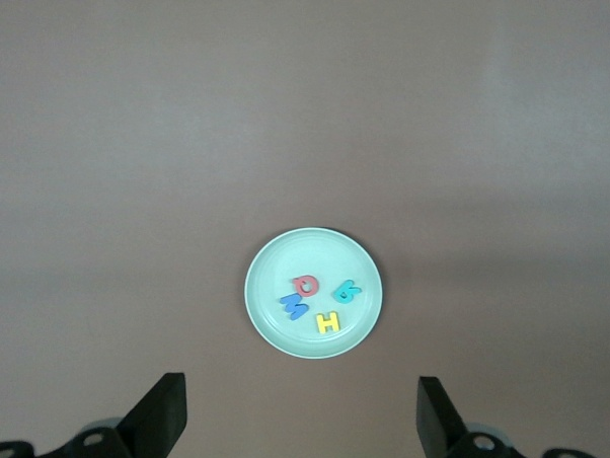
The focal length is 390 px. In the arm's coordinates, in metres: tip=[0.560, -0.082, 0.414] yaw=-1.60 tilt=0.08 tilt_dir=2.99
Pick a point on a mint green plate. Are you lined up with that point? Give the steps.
Mint green plate: pixel (322, 253)
Spot straight below the gripper: (323, 241)
Offset right in the image ≈ 0.000 m
Offset up in the image ≈ -0.018 m
Image right, in the arm's axes = (cos(yaw), sin(yaw)) = (cos(-1.60), sin(-1.60)) = (-0.029, -1.000)
Image up, in the arm's axes = (-sin(yaw), cos(yaw)) = (1.000, -0.029)
Move = offset right × image right + offset up × image up = 0.000 × (-0.029, -1.000) + (-0.018) × (1.000, -0.029) = (-0.018, 0.001) m
Target = tip + move = (0.560, -0.082) + (-0.018, 0.001) = (0.542, -0.081) m
Distance to move = √((-0.018)² + 0.001²) = 0.018 m
Lined up (within 0.02 m)? 0.018 < 0.02, so yes
